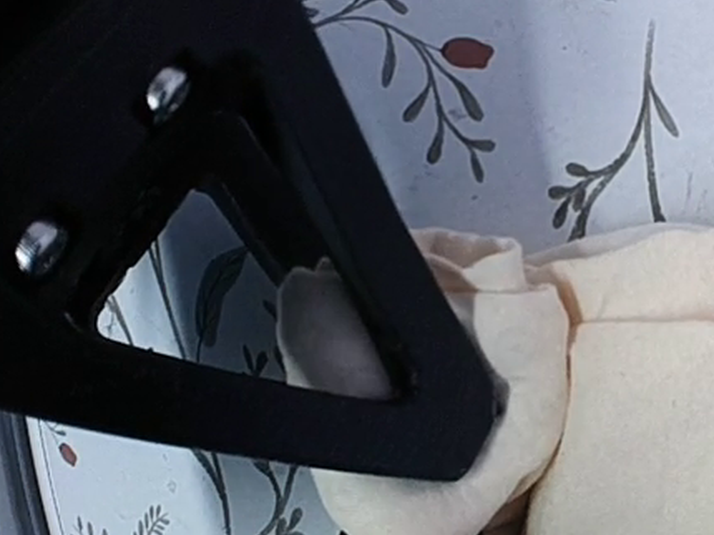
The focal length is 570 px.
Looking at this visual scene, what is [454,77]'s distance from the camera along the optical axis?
0.11 m

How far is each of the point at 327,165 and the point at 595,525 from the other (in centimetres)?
7.1

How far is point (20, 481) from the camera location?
185 mm

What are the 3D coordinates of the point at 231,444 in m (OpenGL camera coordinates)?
(-0.015, -0.022, -0.066)

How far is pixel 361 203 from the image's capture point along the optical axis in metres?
0.07

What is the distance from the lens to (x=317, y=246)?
8.6cm

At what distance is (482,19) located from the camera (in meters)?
0.11

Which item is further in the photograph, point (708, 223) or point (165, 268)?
point (165, 268)

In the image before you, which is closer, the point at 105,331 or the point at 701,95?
the point at 701,95

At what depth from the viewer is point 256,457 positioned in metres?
0.07

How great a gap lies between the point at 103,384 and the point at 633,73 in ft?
0.35

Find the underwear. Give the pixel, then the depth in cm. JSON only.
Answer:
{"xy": [701, 406], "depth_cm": 7.7}

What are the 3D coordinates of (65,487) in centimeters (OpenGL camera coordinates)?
(-9.1, -6.8, -15.1)

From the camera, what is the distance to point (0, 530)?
0.17 metres

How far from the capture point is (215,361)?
0.13 meters

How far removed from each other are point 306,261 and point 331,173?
2.6 centimetres

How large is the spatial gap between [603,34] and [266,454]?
0.329 ft

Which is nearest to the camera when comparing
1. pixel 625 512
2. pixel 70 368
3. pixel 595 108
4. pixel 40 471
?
pixel 70 368
